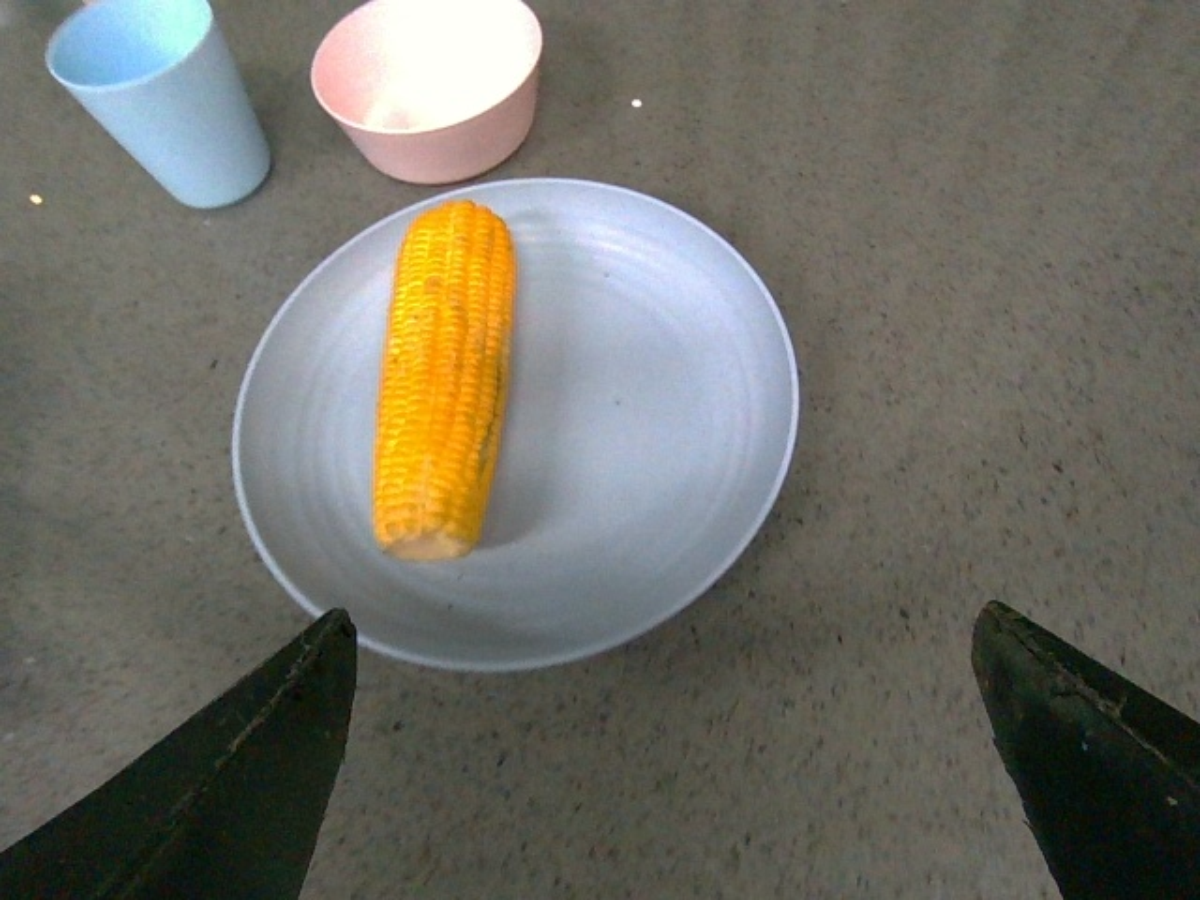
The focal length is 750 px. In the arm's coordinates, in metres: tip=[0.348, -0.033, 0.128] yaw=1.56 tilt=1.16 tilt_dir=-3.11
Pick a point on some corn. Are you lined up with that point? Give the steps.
Corn: pixel (443, 383)
Spot straight below the gripper: (669, 845)
Gap right in the picture ≈ -0.076 m
Gap up in the picture ≈ 0.143 m
Picture right, in the arm's axes = (cos(yaw), sin(yaw)) = (cos(1.56), sin(1.56)) = (0.011, 1.000)
Picture up, in the arm's axes = (-sin(yaw), cos(yaw)) = (-1.000, 0.011)
Move = gap right × picture right + gap up × picture up = -0.076 × (0.011, 1.000) + 0.143 × (-1.000, 0.011) = (-0.144, -0.074) m
New position = tip + move = (0.348, -0.033) + (-0.144, -0.074) = (0.204, -0.107) m
Length of the move = √((-0.144)² + (-0.074)²) = 0.162 m
Lined up (within 0.02 m)? 0.162 ≥ 0.02, so no
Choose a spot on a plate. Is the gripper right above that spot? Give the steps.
Plate: pixel (651, 422)
Spot straight below the gripper: (669, 845)
Gap right in the picture ≈ -0.001 m
Gap up in the picture ≈ 0.153 m
Picture right, in the arm's axes = (cos(yaw), sin(yaw)) = (cos(1.56), sin(1.56)) = (0.011, 1.000)
Picture up, in the arm's axes = (-sin(yaw), cos(yaw)) = (-1.000, 0.011)
Move = gap right × picture right + gap up × picture up = -0.001 × (0.011, 1.000) + 0.153 × (-1.000, 0.011) = (-0.153, 0.001) m
New position = tip + move = (0.348, -0.033) + (-0.153, 0.001) = (0.195, -0.032) m
Length of the move = √((-0.153)² + 0.001²) = 0.153 m
Lined up (within 0.02 m)? 0.153 ≥ 0.02, so no
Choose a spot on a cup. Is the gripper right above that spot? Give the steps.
Cup: pixel (180, 94)
Spot straight below the gripper: (669, 845)
Gap right in the picture ≈ -0.208 m
Gap up in the picture ≈ 0.293 m
Picture right, in the arm's axes = (cos(yaw), sin(yaw)) = (cos(1.56), sin(1.56)) = (0.011, 1.000)
Picture up, in the arm's axes = (-sin(yaw), cos(yaw)) = (-1.000, 0.011)
Move = gap right × picture right + gap up × picture up = -0.208 × (0.011, 1.000) + 0.293 × (-1.000, 0.011) = (-0.295, -0.205) m
New position = tip + move = (0.348, -0.033) + (-0.295, -0.205) = (0.053, -0.238) m
Length of the move = √((-0.295)² + (-0.205)²) = 0.359 m
Lined up (within 0.02 m)? 0.359 ≥ 0.02, so no
